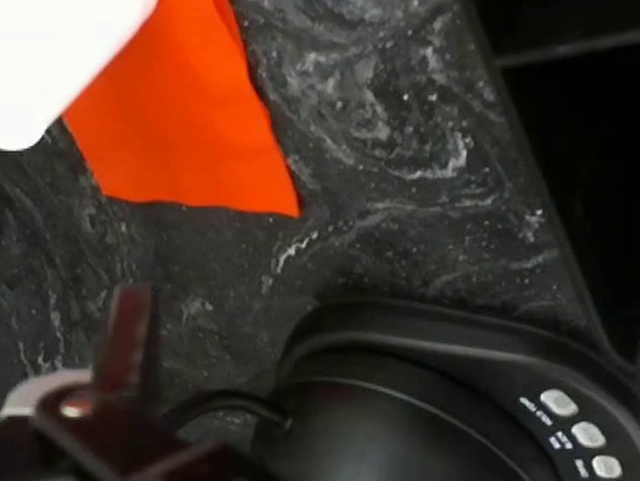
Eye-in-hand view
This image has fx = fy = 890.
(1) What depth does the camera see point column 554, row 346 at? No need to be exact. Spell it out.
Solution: thirty-nine centimetres
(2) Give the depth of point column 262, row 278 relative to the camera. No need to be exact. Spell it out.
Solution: forty-seven centimetres
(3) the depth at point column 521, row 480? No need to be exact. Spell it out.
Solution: thirty-nine centimetres
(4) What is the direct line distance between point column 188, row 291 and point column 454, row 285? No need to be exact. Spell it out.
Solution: seventeen centimetres
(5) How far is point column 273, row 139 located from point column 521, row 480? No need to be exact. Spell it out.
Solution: eighteen centimetres
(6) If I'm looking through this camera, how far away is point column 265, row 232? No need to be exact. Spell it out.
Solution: forty-four centimetres
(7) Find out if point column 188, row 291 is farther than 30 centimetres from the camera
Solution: yes
